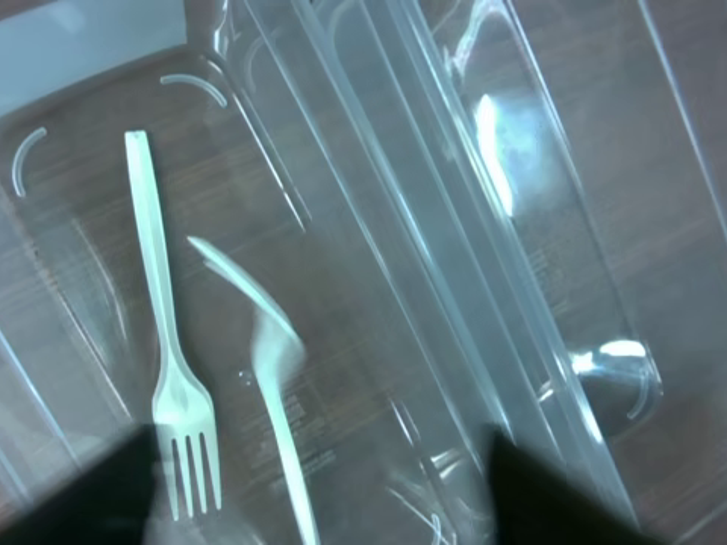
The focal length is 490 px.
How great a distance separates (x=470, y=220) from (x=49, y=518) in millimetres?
243

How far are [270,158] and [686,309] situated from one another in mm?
271

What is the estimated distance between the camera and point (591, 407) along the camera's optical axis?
0.298 m

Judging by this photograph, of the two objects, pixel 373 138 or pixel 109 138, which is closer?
pixel 109 138

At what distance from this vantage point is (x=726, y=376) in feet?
1.080

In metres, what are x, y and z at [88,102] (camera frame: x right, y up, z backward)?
(-0.124, 0.077, -0.211)

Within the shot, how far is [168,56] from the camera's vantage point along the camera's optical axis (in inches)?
8.71

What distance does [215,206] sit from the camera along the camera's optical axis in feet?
0.754

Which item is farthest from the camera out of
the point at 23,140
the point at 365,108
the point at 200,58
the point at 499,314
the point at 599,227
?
the point at 599,227

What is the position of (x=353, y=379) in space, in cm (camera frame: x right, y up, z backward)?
(-0.5, -5.5, -25.2)

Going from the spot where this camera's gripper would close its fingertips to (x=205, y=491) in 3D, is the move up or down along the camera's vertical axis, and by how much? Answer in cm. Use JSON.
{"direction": "down", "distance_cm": 7.1}

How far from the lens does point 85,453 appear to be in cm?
21.3

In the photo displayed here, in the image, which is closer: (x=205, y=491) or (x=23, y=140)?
(x=23, y=140)

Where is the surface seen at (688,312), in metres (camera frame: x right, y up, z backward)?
(0.201, -0.025, -0.320)

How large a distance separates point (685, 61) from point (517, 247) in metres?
0.168

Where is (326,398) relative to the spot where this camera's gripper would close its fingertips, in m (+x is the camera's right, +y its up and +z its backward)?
(-0.011, -0.030, -0.153)

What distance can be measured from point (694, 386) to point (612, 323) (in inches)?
2.96

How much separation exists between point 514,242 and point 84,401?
9.19 inches

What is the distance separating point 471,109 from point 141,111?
6.70 inches

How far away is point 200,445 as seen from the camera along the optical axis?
0.228 meters

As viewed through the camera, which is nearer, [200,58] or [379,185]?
[200,58]

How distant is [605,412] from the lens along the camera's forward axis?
0.986 ft

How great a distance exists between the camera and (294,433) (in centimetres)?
24.2

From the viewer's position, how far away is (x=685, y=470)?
31.9 cm

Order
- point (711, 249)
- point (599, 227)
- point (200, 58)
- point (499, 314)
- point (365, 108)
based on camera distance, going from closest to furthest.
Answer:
1. point (200, 58)
2. point (365, 108)
3. point (499, 314)
4. point (599, 227)
5. point (711, 249)

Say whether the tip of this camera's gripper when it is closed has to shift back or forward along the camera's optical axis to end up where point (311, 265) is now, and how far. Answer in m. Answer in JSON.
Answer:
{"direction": "forward", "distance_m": 0.150}

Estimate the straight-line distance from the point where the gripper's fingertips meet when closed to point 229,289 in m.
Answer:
0.150
